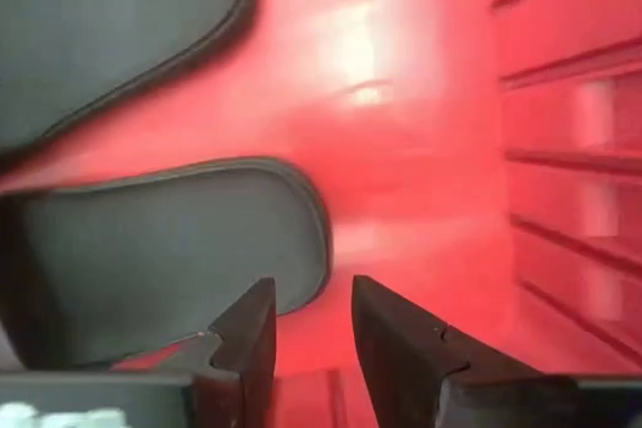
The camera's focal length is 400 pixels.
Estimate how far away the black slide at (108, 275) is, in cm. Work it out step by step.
True size ≈ 8.9 cm
Edges: (94, 185), (121, 357)
Apparent size = √((121 - 94)² + (357 - 185)²) = 174 px
Distance = focal length × true size / apparent size = 400 × 8.9 / 174 = 20.5 cm
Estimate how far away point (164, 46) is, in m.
0.166
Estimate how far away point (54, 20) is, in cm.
16.4
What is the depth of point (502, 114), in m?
0.183
